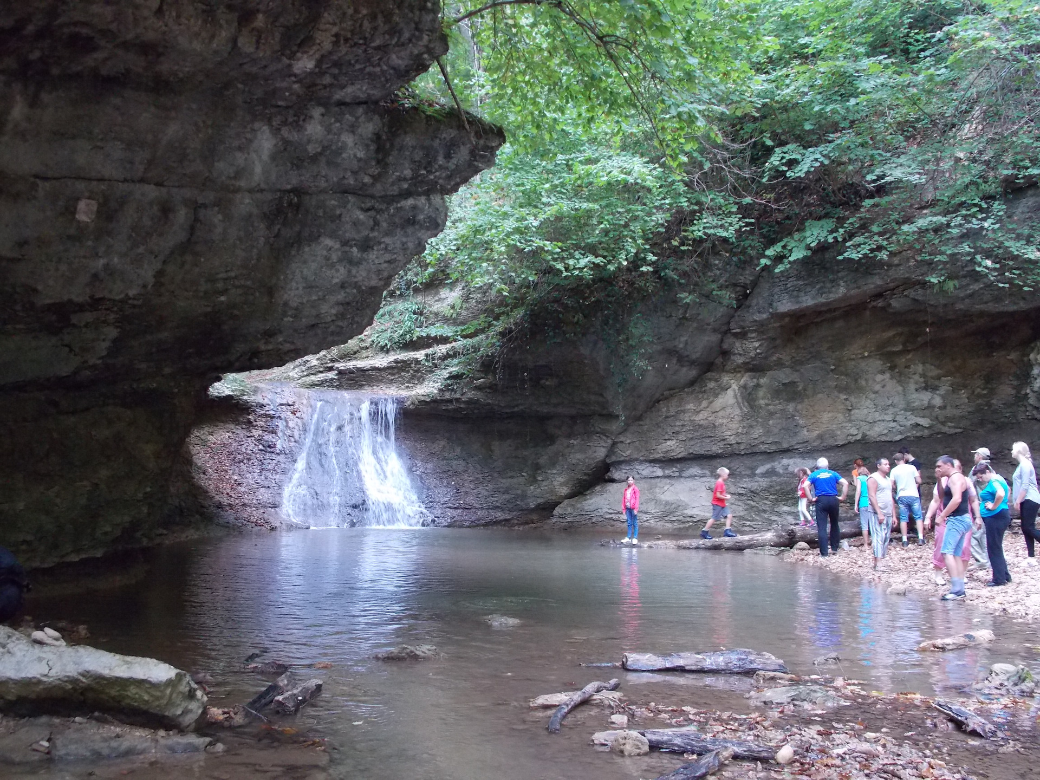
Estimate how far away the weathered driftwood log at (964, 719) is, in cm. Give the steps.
Edge pixels: (933, 701), (1002, 738)
Real size ~ 43.5 cm
Apparent size = sqrt((1002 - 933)**2 + (738 - 701)**2) = 78 px
Focal length ~ 750 px
Distance from the camera = focal length * real size / apparent size = 750 * 43.5 / 78 = 418.3 cm
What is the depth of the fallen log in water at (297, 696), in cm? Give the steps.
Edge pixels: (274, 709), (322, 683)
Real size ~ 33.6 cm
Apparent size = sqrt((322 - 274)**2 + (709 - 683)**2) = 55 px
Distance from the camera = focal length * real size / apparent size = 750 * 33.6 / 55 = 458.2 cm
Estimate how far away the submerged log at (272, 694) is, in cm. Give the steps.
Edge pixels: (250, 710), (291, 677)
Real size ~ 32.5 cm
Apparent size = sqrt((291 - 250)**2 + (710 - 677)**2) = 53 px
Distance from the camera = focal length * real size / apparent size = 750 * 32.5 / 53 = 459.9 cm
